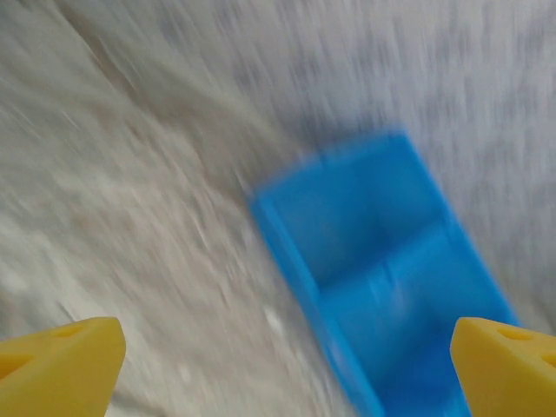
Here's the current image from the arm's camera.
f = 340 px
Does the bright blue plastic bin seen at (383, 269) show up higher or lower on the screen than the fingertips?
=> Higher.
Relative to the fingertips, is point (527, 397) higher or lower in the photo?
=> Lower.
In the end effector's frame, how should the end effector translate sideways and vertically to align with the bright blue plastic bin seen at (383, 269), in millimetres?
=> Right: 107 mm / down: 149 mm.
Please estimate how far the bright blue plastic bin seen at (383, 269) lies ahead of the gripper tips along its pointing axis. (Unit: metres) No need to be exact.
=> About 0.24 m.
